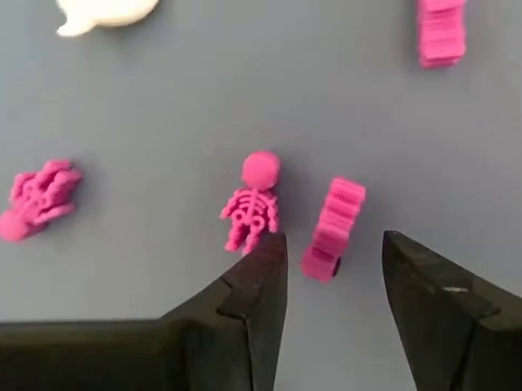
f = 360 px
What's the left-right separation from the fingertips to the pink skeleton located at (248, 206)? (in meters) 0.027 meters left
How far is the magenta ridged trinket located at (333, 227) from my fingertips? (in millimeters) ~9 millimeters
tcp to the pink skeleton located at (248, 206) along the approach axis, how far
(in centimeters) ~1.1 centimeters
